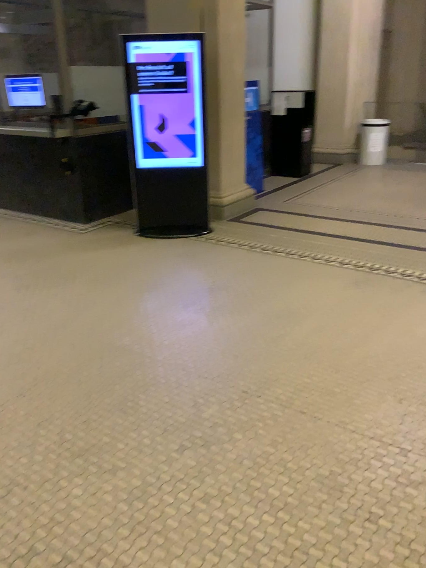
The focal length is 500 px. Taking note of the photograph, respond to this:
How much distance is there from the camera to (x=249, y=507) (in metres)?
1.82

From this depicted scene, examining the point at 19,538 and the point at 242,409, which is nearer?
the point at 19,538

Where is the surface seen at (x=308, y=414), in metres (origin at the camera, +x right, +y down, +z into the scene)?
(0.44, 0.60, 2.32)

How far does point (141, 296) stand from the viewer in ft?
11.8

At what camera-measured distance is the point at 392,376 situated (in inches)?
102

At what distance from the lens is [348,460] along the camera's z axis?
2.03m

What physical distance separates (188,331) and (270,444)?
3.61 feet

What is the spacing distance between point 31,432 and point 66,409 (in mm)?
200

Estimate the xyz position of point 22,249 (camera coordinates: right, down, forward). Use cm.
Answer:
(-177, -32, 463)

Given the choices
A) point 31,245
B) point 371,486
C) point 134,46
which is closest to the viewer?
point 371,486

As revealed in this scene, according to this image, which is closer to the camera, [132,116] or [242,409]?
[242,409]

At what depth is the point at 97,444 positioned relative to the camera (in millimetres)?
2156

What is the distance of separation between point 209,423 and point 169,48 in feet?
11.6

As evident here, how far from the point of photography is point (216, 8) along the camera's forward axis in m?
4.84

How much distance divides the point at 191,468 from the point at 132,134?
3.57 metres

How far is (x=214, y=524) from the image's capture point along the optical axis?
5.77ft

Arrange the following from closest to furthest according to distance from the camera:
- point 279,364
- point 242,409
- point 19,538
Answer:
point 19,538 → point 242,409 → point 279,364

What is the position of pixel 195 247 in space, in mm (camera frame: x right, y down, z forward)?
(-161, -337, 4596)

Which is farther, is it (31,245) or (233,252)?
(31,245)

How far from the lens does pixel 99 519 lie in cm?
179

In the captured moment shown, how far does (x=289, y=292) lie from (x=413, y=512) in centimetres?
197

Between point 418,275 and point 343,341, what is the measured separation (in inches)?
50.1

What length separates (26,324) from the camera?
10.6 ft
